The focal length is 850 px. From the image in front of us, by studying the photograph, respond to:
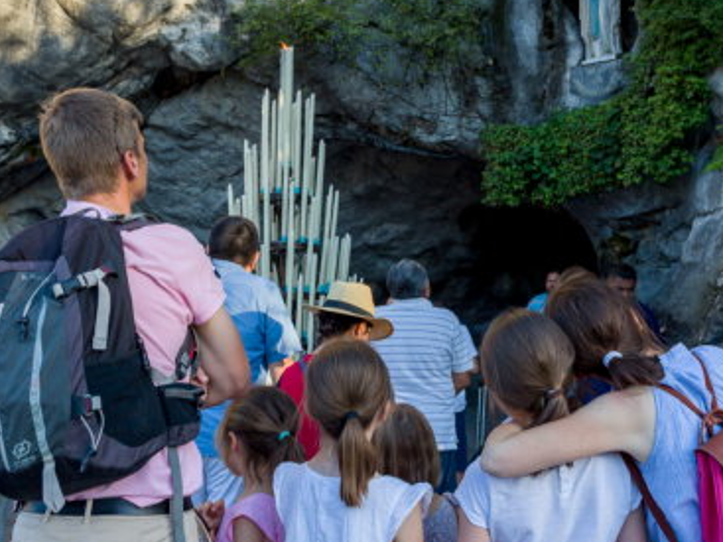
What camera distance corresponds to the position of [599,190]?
28.9 ft

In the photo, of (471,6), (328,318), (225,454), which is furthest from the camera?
(471,6)

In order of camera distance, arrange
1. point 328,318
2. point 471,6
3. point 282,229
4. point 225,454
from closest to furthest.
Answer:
point 225,454 < point 328,318 < point 282,229 < point 471,6

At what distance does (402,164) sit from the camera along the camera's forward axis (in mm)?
11615

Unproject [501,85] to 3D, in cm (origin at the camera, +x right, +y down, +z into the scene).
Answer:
(166, -220, 998)

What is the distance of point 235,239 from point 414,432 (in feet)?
4.39

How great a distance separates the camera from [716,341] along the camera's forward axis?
6.23m

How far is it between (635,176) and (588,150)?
0.64 meters

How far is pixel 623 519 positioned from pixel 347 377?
693 mm

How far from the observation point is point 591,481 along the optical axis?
5.72ft

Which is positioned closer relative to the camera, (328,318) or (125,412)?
(125,412)

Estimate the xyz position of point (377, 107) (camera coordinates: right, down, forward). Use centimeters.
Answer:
(19, -194, 1010)

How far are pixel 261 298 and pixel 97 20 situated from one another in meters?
7.40

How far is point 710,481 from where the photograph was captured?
1.59m

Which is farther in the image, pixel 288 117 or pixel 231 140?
pixel 231 140

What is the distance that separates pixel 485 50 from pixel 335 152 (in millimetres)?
2614

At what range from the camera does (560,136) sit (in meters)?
9.09

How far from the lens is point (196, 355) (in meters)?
1.94

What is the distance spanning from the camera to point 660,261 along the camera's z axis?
8.77 m

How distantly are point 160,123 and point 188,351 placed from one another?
31.6 ft

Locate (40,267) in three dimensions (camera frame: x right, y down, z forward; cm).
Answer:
(-60, -1, 167)

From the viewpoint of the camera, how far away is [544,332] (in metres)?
1.74

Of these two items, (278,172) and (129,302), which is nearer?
(129,302)
